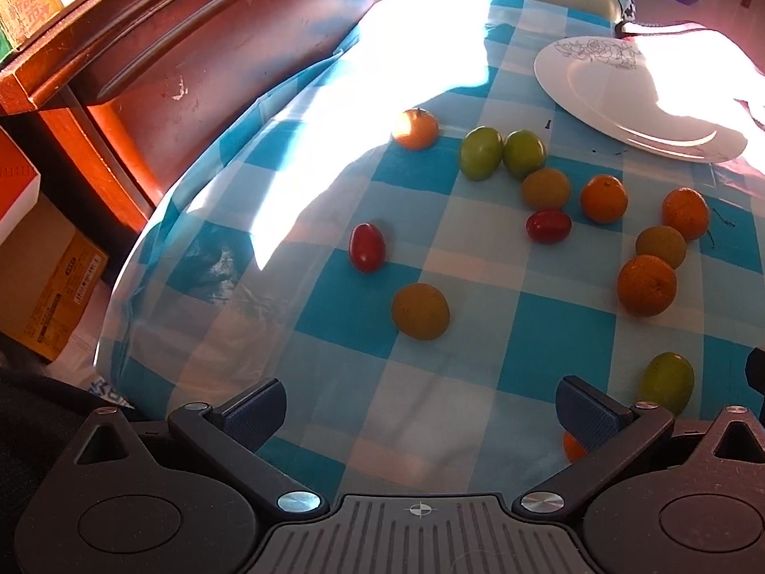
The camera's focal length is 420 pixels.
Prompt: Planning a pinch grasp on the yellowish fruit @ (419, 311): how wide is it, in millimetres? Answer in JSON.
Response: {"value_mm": 29}

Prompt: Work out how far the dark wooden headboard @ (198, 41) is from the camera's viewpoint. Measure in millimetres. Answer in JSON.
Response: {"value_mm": 232}

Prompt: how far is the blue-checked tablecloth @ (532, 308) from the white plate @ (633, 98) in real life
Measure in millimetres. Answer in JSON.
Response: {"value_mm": 233}

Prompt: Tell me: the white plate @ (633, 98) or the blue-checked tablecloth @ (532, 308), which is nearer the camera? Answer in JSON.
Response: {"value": "blue-checked tablecloth"}

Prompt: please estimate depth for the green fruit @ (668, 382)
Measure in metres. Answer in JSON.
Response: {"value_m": 0.166}

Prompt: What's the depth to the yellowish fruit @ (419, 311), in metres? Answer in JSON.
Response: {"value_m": 0.199}

